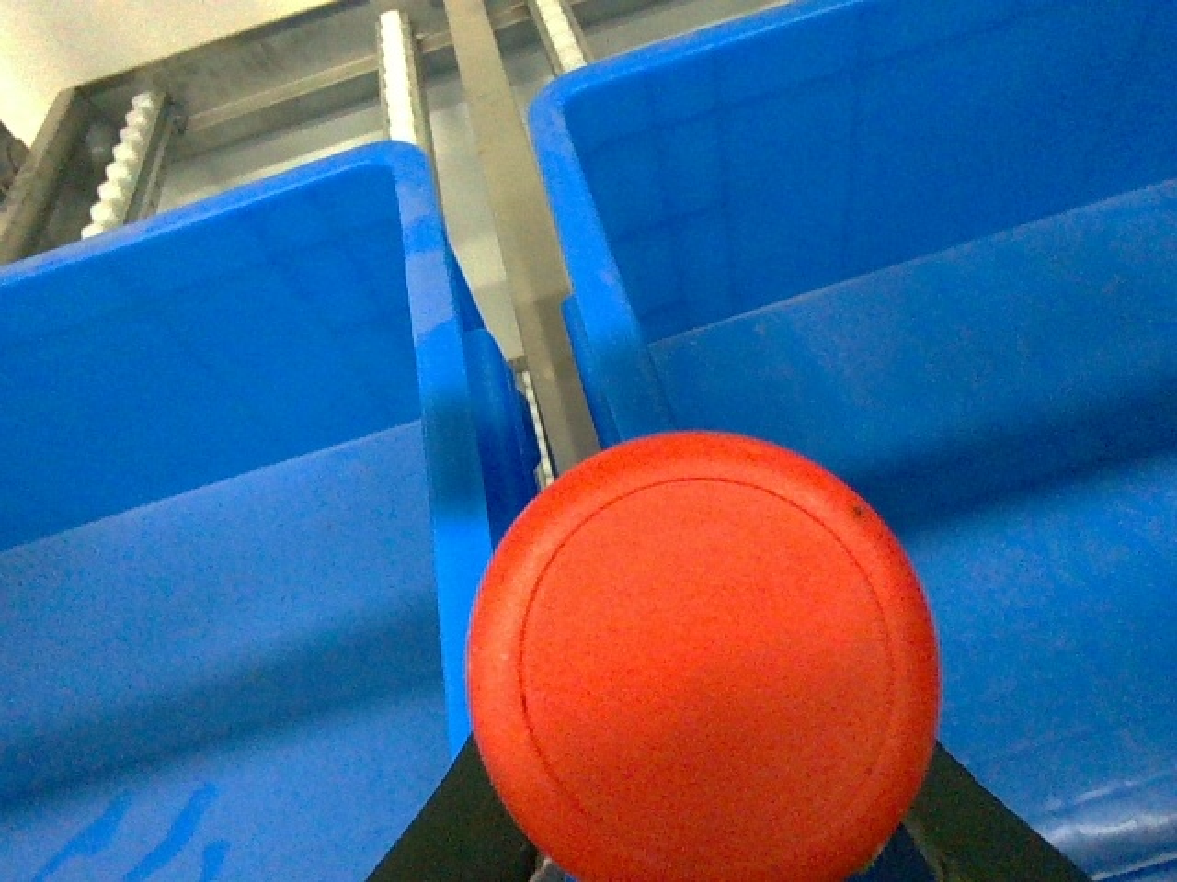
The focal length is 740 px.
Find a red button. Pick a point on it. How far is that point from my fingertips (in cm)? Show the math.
Where the fingertips would meet: at (668, 628), depth ≈ 10.0 cm
Red button: at (703, 658), depth ≈ 5.9 cm
Ahead = object depth - fingertip depth = 5.9 - 10.0 = -4.1 cm
Right of the fingertips ≈ -0.1 cm
Down from the fingertips ≈ -0.7 cm
Straight-line distance = √(ahead² + right² + down²) = √((-4.1)² + (-0.1)² + (-0.7)²) = 4.2 cm
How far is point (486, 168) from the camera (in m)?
0.54
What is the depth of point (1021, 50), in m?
0.33
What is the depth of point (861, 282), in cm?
41.6
